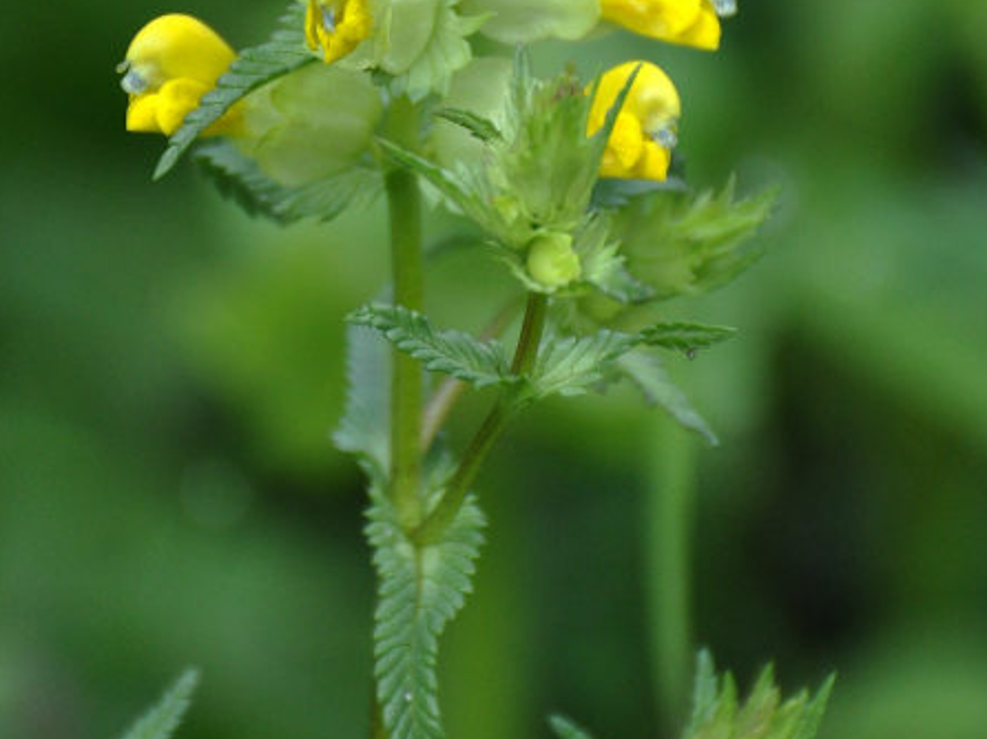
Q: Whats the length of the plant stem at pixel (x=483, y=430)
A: approximately 0.019 metres
